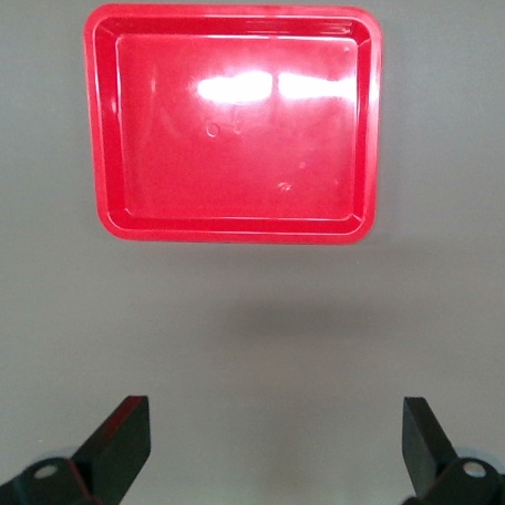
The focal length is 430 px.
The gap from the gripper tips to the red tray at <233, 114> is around 416 mm.
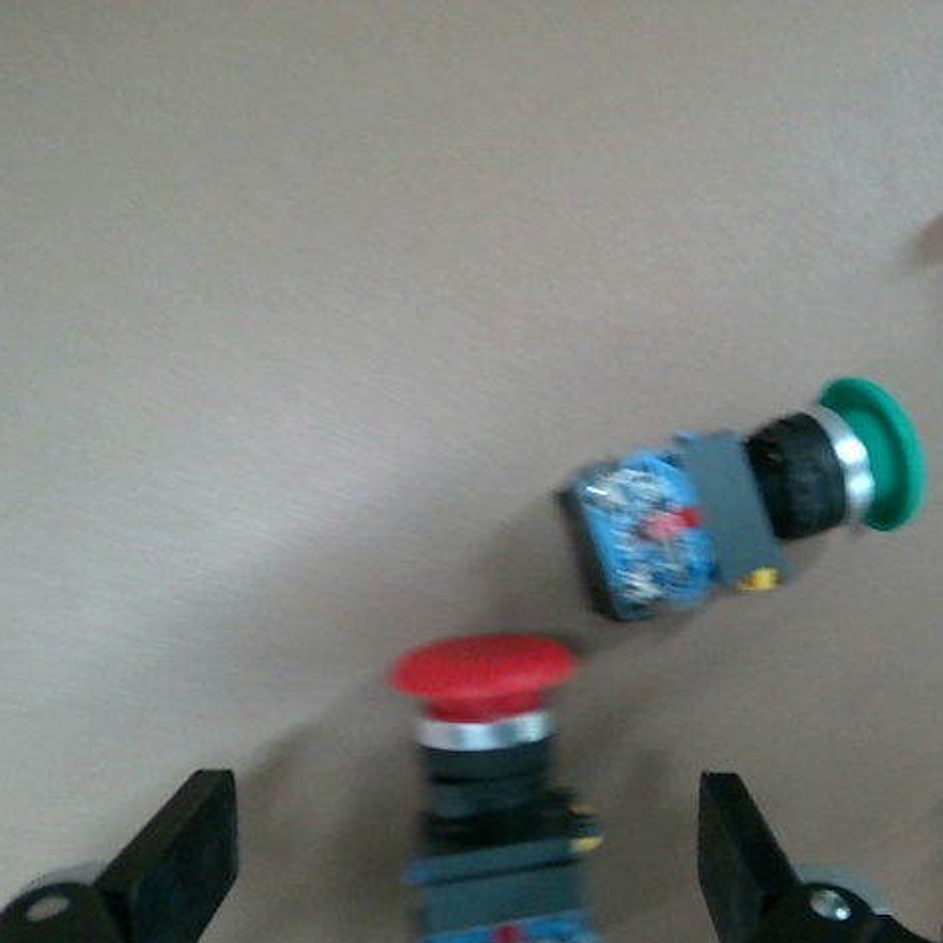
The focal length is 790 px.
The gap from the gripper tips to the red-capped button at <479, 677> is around 24 mm.
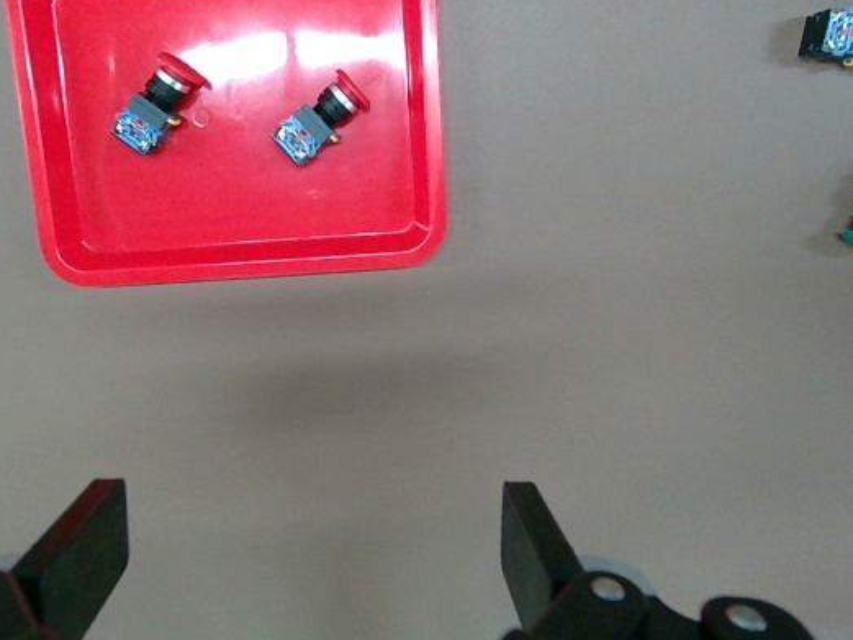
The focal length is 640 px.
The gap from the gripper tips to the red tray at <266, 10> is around 437 mm.
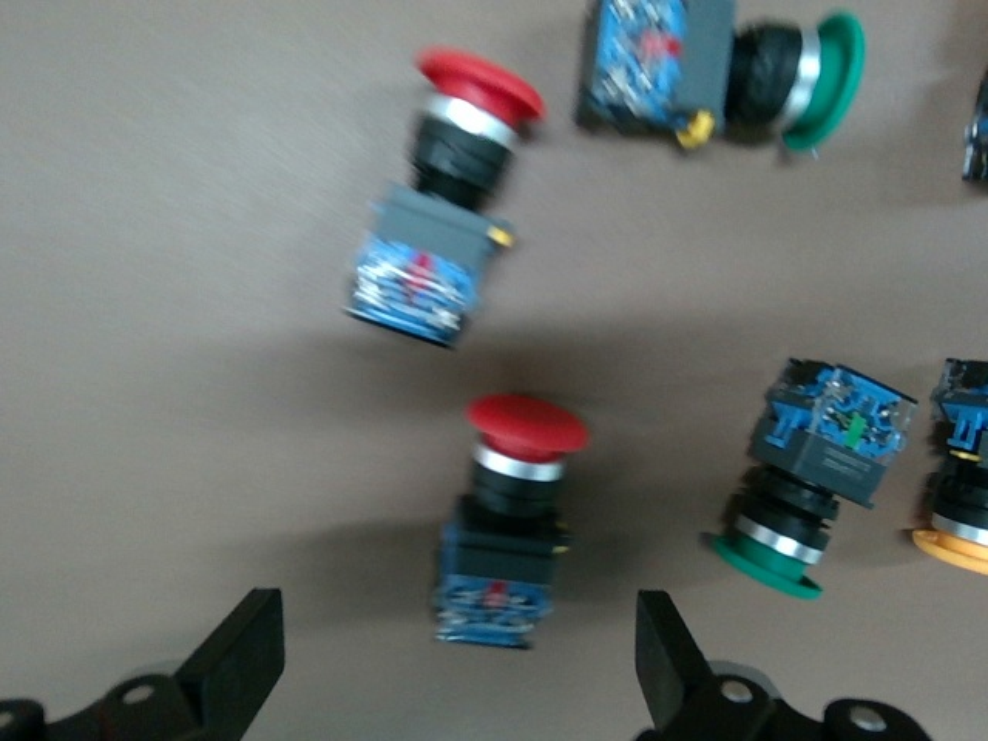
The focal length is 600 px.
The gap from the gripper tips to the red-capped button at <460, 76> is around 144 mm.
